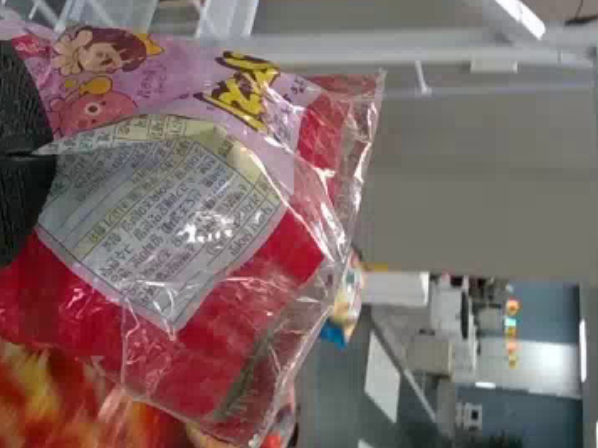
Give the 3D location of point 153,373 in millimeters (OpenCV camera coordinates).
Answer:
(-36, 37, 168)

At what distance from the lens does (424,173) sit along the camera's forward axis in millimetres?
1682

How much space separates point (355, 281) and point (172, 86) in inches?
54.86

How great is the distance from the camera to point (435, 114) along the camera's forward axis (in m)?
1.70

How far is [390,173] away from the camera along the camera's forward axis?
5.612ft

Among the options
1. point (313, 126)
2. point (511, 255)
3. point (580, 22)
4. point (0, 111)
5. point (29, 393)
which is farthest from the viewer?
point (511, 255)

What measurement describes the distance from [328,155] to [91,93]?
7.2 cm

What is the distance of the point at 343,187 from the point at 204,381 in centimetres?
6.8

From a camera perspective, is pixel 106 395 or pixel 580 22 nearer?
pixel 106 395

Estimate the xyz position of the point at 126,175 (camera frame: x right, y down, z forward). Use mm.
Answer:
(-45, -13, 170)

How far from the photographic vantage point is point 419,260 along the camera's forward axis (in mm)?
2278

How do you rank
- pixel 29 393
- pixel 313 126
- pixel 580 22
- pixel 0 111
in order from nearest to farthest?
1. pixel 0 111
2. pixel 313 126
3. pixel 29 393
4. pixel 580 22

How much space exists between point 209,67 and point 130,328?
0.08 meters

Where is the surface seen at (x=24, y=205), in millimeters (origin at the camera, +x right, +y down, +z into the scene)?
(-66, -4, 158)

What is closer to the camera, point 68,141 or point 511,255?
point 68,141

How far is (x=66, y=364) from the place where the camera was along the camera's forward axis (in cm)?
29.7

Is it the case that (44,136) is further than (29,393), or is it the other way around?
(29,393)

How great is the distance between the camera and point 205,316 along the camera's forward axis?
164 millimetres

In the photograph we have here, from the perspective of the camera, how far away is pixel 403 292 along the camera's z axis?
2.61 m

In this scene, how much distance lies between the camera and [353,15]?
1.93m

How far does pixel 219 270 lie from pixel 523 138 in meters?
1.58

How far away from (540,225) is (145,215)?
1.84m

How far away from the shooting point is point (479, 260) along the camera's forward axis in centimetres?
219.0
